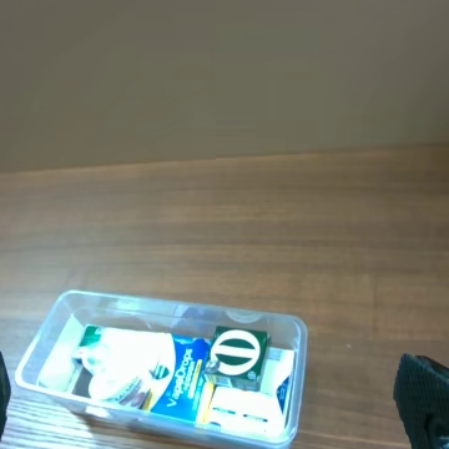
> Against the green box seen at (233,369), is the container seen at (100,309) positioned right or left in this shot?
left
> Is a gripper opening of 8.9 cm wide enough to fit around the green box seen at (233,369)?
yep
